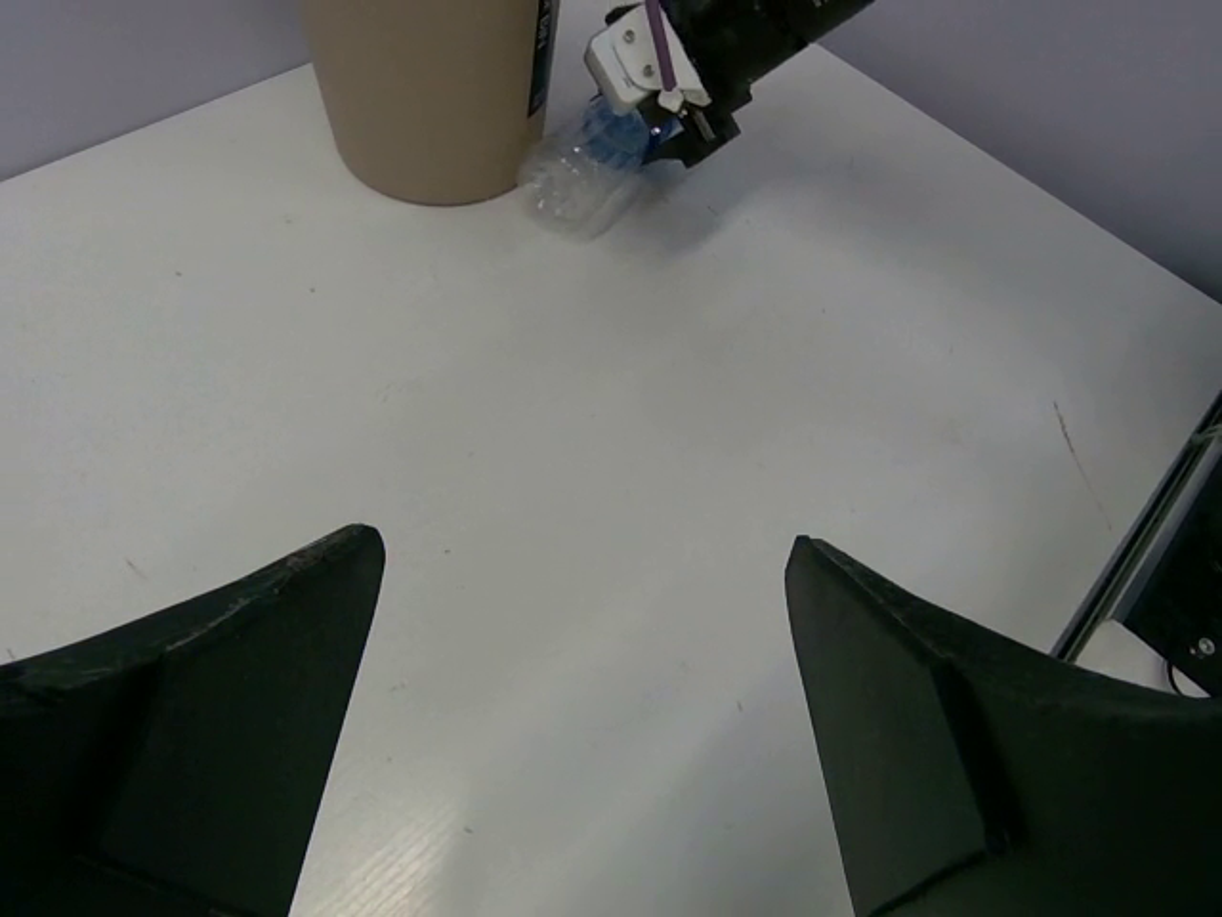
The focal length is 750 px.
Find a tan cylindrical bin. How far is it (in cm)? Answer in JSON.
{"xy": [434, 85], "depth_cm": 46.0}
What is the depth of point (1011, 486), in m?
0.489
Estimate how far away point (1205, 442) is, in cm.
53.1
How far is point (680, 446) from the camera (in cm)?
47.1
